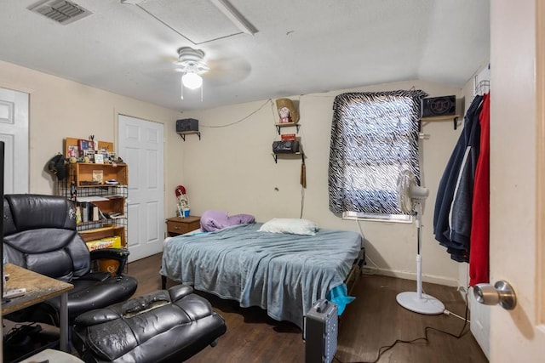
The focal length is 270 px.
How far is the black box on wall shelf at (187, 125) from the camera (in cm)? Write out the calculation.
Edges: (175, 126), (199, 124)
Actual size: about 38.3 cm
Size in pixels = sqrt((199 - 175)^2 + (126 - 124)^2) = 24 px
Depth = focal length * actual size / size in pixels = 270 * 38.3 / 24 = 430.9 cm
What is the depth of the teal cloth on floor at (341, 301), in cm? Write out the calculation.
Edges: (331, 288), (346, 308)
Actual size: about 18.4 cm
Size in pixels = sqrt((346 - 331)^2 + (308 - 288)^2) = 25 px
Depth = focal length * actual size / size in pixels = 270 * 18.4 / 25 = 198.7 cm
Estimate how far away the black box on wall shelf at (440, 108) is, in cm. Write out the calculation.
Edges: (421, 108), (456, 105)
Actual size: about 37.4 cm
Size in pixels = sqrt((456 - 421)^2 + (108 - 105)^2) = 35 px
Depth = focal length * actual size / size in pixels = 270 * 37.4 / 35 = 288.5 cm
